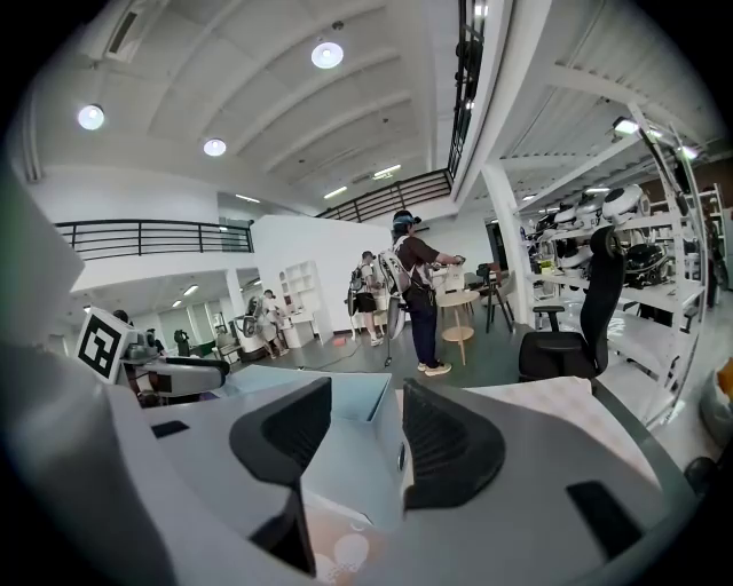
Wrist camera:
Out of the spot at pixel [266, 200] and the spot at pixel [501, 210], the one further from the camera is the spot at pixel [266, 200].
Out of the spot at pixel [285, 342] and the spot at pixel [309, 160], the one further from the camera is the spot at pixel [309, 160].
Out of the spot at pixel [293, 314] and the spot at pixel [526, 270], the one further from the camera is the spot at pixel [293, 314].
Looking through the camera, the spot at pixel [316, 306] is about 3.92 m away.
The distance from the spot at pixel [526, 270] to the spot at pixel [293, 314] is 4.43 m.
